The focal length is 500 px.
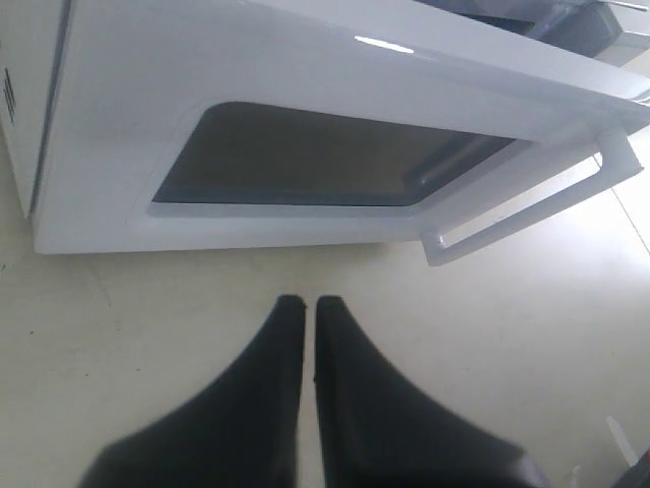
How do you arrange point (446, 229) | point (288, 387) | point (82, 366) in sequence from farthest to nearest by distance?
point (446, 229)
point (82, 366)
point (288, 387)

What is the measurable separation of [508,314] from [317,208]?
28.3cm

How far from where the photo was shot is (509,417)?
0.490 m

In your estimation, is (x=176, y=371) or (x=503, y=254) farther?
(x=503, y=254)

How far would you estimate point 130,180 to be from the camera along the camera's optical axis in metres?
0.261

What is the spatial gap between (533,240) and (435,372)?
0.847ft

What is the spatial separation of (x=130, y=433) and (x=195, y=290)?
107 millimetres

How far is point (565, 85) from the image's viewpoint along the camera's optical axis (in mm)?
267

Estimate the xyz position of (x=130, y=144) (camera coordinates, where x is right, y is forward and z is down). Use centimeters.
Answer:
(-8.9, 23.3, -3.5)

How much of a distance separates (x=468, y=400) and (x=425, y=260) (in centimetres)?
14.0

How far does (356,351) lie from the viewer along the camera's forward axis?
3.56 inches

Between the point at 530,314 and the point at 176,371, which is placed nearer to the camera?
the point at 176,371

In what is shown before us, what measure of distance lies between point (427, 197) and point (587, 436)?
323 mm

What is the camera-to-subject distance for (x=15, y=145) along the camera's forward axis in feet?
1.041

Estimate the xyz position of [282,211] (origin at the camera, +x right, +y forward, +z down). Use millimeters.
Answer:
(-30, 377, -7)

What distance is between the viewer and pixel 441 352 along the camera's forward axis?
0.484 meters

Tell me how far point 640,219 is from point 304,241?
64.2 centimetres

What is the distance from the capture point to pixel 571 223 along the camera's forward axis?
0.693 meters

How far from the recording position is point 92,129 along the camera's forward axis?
0.217 metres

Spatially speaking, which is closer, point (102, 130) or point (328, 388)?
point (328, 388)

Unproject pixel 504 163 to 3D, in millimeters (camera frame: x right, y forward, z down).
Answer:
(136, 377, -44)

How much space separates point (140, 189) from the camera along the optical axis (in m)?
0.273

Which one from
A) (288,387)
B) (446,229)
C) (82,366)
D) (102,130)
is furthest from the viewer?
(446,229)
